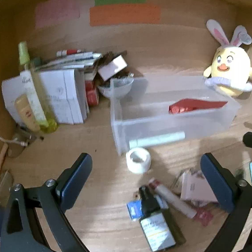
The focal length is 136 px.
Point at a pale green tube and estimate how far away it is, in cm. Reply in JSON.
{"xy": [158, 140], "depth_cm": 23.9}
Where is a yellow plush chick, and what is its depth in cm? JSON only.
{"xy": [231, 72], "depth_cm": 34.6}
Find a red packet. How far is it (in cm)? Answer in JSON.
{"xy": [193, 106], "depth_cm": 30.7}
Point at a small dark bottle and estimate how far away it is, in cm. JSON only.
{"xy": [158, 221], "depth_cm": 11.3}
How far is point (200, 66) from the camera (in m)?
0.463
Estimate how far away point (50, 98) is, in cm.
25.1
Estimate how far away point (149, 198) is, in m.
0.147
